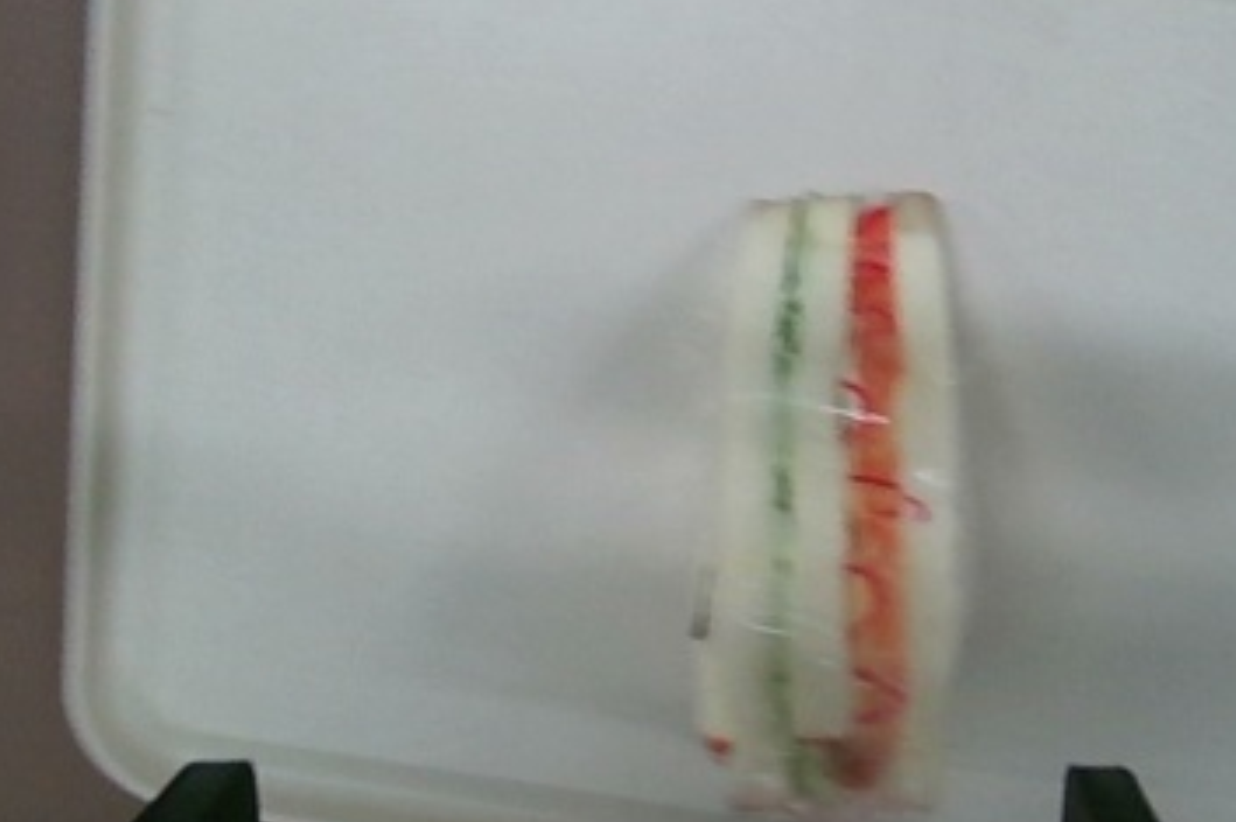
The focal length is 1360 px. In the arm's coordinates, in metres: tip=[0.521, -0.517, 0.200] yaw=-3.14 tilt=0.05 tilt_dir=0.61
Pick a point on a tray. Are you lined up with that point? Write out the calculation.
Tray: at (439, 99)
Spot straight below the gripper: (738, 462)
Gap right in the image: about -0.077 m
Gap up in the image: about 0.079 m
Image right, in the arm's axes = (cos(yaw), sin(yaw)) = (cos(-3.14), sin(-3.14)) = (-1.000, -0.002)
Image up, in the arm's axes = (-sin(yaw), cos(yaw)) = (0.002, -1.000)
Move = gap right * image right + gap up * image up = -0.077 * (-1.000, -0.002) + 0.079 * (0.002, -1.000) = (0.077, -0.079) m
Goal = tip + move = (0.521, -0.517) + (0.077, -0.079) = (0.598, -0.596) m
Length of the move = sqrt(0.077^2 + (-0.079)^2) = 0.110 m
Lined up (within 0.02 m)? 0.110 >= 0.02, so no
